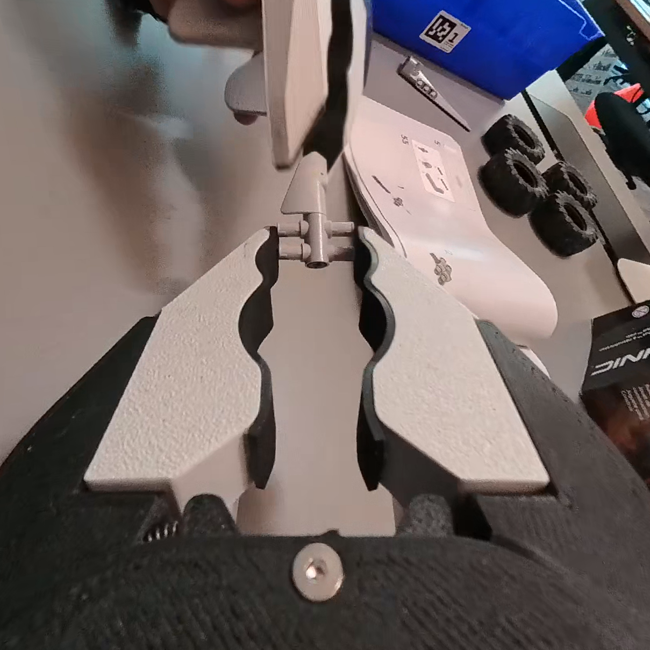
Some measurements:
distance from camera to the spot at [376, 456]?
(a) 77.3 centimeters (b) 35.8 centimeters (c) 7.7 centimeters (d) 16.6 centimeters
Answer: c
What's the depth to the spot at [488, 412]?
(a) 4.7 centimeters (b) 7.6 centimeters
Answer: b
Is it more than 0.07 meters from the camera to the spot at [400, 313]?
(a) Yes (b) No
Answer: a
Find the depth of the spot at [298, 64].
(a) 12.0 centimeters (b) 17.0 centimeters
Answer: a
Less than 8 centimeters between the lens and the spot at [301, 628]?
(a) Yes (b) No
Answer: a
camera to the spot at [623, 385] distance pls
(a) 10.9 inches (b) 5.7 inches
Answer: a
